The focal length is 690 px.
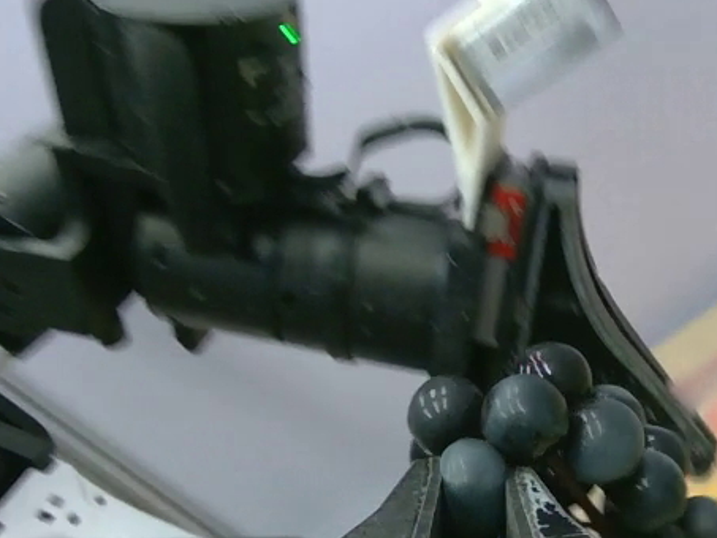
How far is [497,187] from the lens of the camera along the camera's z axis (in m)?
0.192

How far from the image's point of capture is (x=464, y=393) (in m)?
0.139

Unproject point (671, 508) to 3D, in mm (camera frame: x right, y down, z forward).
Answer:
(70, 54, 141)

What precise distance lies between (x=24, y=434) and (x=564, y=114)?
0.458 m

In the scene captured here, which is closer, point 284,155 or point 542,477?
point 542,477

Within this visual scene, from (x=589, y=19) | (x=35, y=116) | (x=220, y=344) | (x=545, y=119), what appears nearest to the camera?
(x=589, y=19)

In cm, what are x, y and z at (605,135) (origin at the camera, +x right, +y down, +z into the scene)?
(21.4, -11.7, 57.5)

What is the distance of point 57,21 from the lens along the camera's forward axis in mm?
211

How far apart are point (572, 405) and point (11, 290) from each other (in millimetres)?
199

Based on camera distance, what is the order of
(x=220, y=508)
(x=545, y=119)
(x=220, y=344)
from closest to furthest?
(x=545, y=119)
(x=220, y=344)
(x=220, y=508)

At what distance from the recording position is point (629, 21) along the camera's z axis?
0.535 meters

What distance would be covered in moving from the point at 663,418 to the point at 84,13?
212mm

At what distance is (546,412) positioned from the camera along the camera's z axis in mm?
129

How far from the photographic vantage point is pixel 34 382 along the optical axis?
0.755m

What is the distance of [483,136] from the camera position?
0.620ft

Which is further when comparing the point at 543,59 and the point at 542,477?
the point at 543,59

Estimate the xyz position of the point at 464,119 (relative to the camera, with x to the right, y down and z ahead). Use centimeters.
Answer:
(3.0, -4.1, 19.0)

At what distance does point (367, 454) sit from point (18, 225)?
55.6cm

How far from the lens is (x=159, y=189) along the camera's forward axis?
0.223 meters

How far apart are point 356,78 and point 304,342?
391mm

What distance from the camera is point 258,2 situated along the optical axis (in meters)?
0.195

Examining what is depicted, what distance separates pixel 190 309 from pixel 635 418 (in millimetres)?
154

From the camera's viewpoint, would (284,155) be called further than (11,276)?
No
